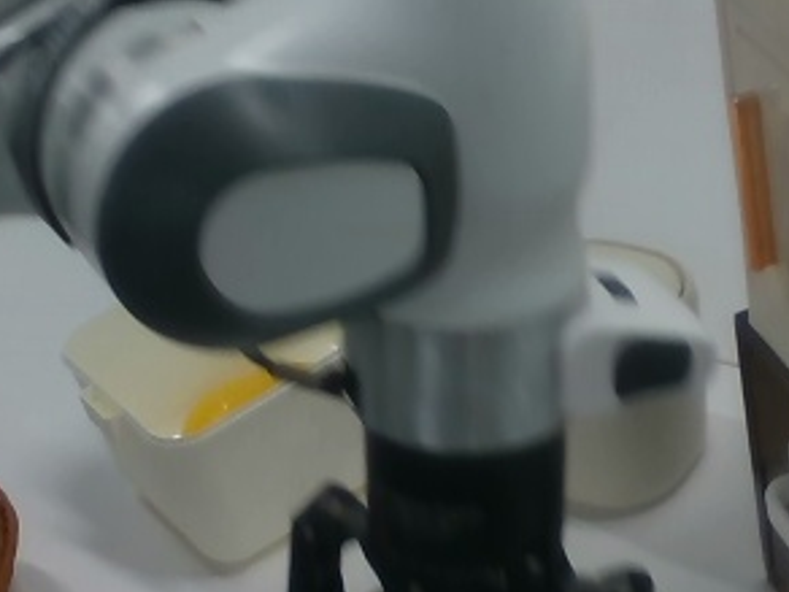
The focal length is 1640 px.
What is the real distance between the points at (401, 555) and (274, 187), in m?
0.18
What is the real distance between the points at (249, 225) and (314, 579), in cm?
22.8
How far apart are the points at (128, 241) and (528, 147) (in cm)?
12.9
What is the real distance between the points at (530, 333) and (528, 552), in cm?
9.3
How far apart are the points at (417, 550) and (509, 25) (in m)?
0.20
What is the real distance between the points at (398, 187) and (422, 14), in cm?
5.3
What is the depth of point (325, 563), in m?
0.65
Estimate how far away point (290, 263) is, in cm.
48.1
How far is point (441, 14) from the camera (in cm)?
49.1
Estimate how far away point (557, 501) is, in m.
0.59
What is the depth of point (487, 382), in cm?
54.4
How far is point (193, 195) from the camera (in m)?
0.47
